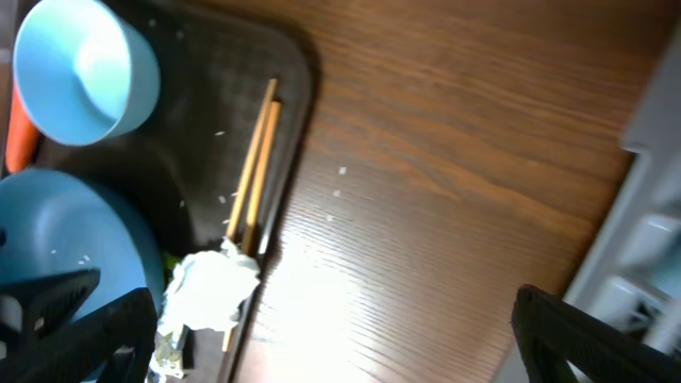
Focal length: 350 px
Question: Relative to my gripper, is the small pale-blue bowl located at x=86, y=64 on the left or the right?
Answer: Left.

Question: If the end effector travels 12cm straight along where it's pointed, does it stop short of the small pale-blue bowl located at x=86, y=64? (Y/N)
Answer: Y.

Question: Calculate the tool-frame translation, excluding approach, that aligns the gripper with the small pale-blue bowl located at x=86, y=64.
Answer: Left: 24.0cm; up: 4.5cm.

